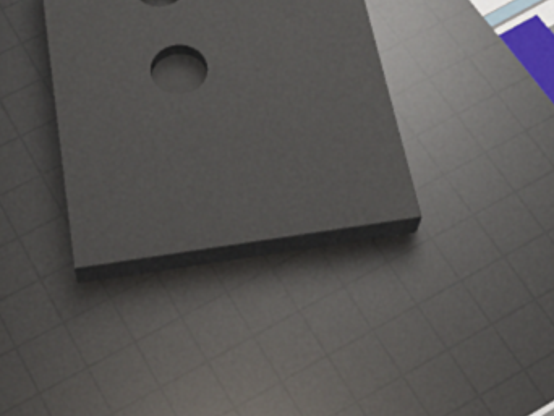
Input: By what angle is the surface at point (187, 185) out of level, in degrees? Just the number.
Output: 0
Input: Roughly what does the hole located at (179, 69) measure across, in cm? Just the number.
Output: 3.1
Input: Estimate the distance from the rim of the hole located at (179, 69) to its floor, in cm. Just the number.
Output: 1.0
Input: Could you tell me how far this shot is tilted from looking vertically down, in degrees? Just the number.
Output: 24
